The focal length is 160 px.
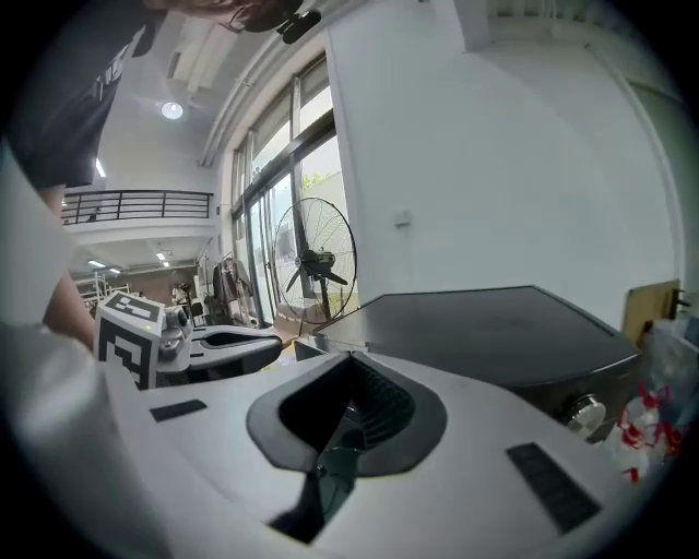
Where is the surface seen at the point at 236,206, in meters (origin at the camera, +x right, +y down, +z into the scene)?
(-2.748, -1.585, 3.240)

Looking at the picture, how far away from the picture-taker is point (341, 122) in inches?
42.97

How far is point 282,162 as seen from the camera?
1.970m

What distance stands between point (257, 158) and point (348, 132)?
9.292 ft

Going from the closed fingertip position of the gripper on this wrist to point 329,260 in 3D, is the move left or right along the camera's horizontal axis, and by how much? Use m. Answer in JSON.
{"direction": "left", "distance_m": 0.159}

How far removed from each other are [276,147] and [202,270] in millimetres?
3789

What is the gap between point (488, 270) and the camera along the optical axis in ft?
2.400

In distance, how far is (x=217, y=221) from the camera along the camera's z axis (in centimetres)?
342.2

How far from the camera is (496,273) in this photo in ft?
2.328

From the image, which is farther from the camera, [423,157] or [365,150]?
[365,150]

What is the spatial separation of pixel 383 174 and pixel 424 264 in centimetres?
64.7

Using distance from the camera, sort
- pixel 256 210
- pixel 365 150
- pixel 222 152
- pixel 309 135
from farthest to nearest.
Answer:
pixel 222 152, pixel 256 210, pixel 309 135, pixel 365 150

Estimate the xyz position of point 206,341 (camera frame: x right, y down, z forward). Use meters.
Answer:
(-0.172, 0.079, 0.148)

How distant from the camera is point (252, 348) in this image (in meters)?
0.144

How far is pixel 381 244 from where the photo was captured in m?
1.065

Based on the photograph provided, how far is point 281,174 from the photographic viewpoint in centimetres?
214.9

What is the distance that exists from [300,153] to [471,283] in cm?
236.9

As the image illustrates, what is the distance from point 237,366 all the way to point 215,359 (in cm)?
2.2

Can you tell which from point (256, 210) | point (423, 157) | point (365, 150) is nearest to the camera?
point (423, 157)

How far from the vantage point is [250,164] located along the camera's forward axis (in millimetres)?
2834

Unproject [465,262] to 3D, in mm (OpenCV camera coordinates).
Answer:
(613, -64, 797)

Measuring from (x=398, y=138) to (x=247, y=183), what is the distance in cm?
342.8

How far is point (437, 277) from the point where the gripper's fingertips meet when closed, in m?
0.932

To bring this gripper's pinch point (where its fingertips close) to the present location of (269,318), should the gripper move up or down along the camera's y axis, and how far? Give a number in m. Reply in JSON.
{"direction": "down", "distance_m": 0.803}

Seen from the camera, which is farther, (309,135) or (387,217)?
(309,135)

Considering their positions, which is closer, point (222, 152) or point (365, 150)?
point (365, 150)

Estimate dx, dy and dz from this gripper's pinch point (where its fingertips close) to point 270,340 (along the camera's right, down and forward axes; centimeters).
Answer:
(-8.7, 2.2, 6.2)
